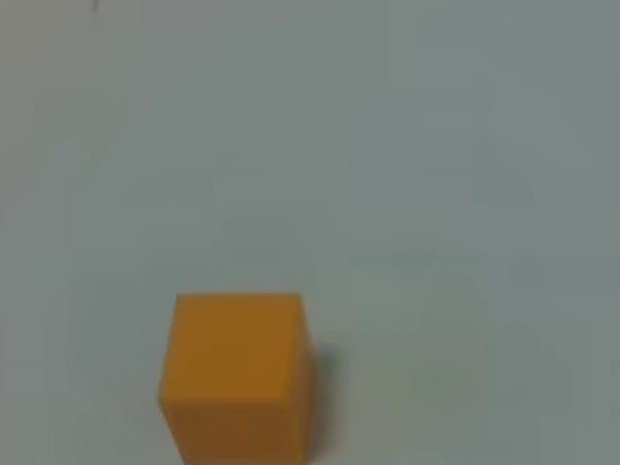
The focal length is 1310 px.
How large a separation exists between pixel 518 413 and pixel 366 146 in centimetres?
13.6

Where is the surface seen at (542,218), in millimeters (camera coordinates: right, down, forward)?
(83, -5, 468)

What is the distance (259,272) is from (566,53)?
0.519 ft

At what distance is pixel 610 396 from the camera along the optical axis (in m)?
0.413

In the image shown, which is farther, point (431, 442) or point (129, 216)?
point (129, 216)

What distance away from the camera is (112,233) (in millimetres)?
489

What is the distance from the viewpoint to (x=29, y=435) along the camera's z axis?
43.2 centimetres

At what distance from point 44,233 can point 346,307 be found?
122mm

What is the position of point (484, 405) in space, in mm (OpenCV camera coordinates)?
(56, 56, 417)

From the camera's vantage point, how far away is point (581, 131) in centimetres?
49.5

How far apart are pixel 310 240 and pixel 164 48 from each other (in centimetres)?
13.0

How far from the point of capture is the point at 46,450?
1.399 feet

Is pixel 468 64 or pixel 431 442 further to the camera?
pixel 468 64

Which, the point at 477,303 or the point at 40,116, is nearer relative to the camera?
the point at 477,303

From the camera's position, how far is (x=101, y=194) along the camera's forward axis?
1.652 ft

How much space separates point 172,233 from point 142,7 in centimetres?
13.6

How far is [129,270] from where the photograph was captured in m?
0.475

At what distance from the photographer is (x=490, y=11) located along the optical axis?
0.548m

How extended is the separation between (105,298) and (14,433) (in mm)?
61

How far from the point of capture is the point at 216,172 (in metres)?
0.504

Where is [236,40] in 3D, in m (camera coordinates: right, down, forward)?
(-0.031, -0.080, 0.555)
